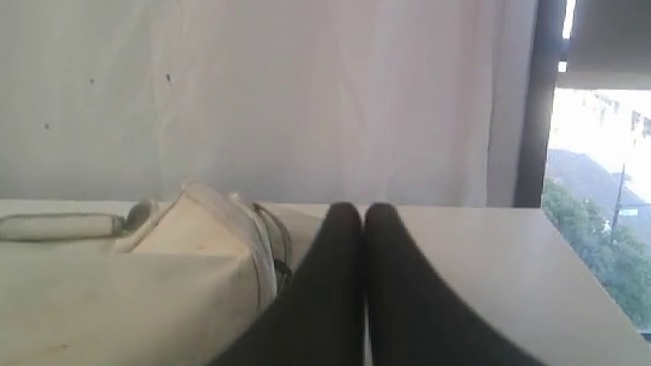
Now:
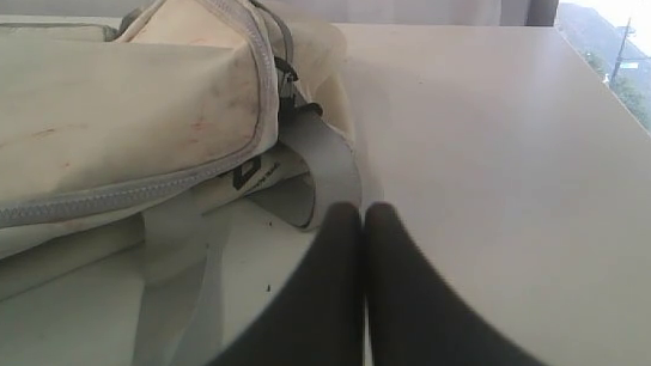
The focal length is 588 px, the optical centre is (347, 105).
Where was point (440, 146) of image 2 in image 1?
hidden
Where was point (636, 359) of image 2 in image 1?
out of view
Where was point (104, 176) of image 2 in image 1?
out of view
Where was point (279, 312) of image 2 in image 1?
on the gripper
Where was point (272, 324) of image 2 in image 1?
on the gripper
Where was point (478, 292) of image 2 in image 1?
out of view
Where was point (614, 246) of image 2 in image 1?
out of view
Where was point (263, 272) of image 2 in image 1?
out of view
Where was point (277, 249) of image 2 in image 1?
out of view
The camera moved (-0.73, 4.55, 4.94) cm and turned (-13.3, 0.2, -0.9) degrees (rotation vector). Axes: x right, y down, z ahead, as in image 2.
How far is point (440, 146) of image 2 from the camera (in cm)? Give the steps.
Same point in image 1: hidden, so can't triangulate
Estimated depth ≈ 50.4 cm
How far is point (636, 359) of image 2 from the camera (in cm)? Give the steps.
Same point in image 1: out of view, so can't triangulate
Estimated depth ≈ 32.1 cm
